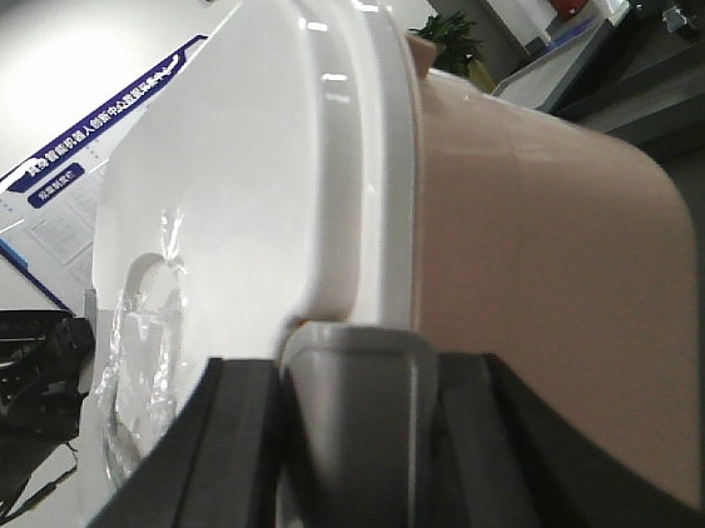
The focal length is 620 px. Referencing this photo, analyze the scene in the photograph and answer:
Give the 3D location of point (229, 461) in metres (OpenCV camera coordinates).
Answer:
(-0.017, 0.027, 0.086)

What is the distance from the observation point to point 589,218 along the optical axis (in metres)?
0.18

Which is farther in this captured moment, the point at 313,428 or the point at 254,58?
the point at 254,58

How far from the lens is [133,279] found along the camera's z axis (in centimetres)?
23.7

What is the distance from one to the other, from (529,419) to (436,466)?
0.62 inches

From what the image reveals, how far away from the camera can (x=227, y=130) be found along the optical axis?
186mm

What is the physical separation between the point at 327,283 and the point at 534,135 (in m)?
0.09

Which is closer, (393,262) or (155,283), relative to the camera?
(393,262)

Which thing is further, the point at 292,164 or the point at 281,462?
the point at 292,164

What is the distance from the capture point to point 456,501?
3.34 inches

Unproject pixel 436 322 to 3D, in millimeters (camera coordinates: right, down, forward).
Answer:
(18, 13, 137)

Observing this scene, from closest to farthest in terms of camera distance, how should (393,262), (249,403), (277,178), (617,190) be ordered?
1. (249,403)
2. (393,262)
3. (277,178)
4. (617,190)

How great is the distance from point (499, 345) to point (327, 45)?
0.08 meters

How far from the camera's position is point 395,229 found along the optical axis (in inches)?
4.92

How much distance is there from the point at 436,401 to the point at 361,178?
0.164 ft

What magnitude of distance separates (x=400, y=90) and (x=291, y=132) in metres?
0.03

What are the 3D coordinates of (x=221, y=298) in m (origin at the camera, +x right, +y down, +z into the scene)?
(-0.036, 0.009, 0.169)

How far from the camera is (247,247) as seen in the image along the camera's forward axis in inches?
6.32

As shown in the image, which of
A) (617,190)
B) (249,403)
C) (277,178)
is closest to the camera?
(249,403)

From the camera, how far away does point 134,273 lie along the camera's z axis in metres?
0.24

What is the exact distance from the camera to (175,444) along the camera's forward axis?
89 mm

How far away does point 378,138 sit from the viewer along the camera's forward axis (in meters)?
0.13

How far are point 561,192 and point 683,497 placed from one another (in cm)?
11.0
